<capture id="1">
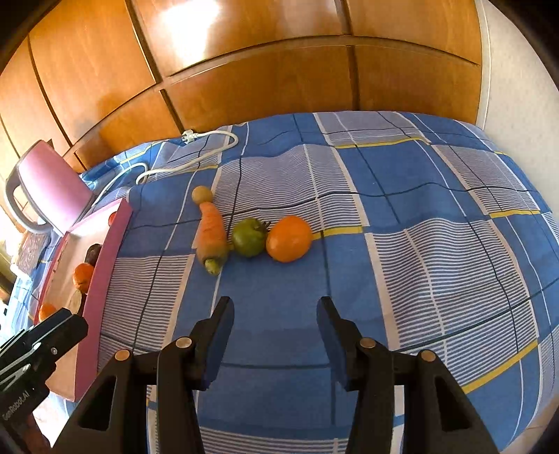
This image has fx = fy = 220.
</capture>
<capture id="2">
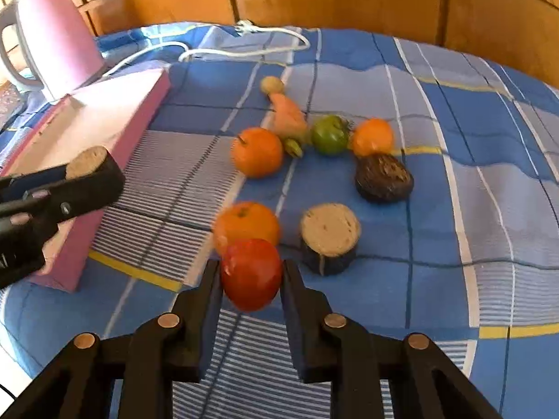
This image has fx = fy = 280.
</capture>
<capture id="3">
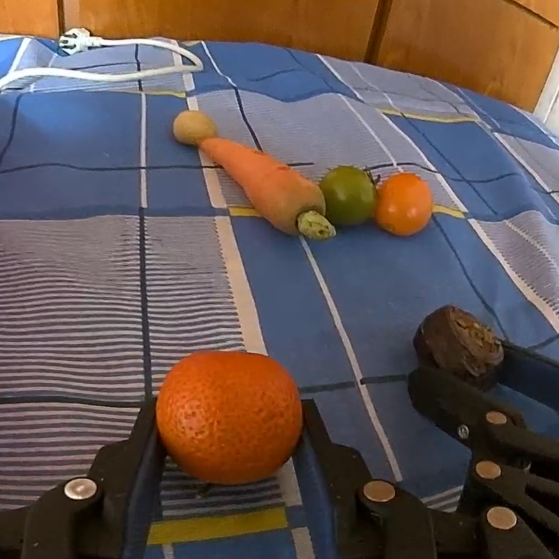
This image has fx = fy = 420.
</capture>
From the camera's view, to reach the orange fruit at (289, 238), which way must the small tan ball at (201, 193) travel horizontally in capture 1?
Right
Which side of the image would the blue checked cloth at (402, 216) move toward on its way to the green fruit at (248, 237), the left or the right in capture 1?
Left
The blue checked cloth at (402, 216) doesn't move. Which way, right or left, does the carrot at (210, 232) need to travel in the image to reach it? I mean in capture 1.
Right
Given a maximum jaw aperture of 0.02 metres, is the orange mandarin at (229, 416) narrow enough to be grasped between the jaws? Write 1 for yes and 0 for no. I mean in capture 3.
0
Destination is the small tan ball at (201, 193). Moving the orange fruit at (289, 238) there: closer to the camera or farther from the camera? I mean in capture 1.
Farther
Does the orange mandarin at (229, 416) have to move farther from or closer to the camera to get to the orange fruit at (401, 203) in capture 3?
Farther
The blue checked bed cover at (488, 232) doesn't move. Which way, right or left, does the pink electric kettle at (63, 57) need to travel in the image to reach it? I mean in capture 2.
Right
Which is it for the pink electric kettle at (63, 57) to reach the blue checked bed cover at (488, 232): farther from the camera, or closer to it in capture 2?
Closer
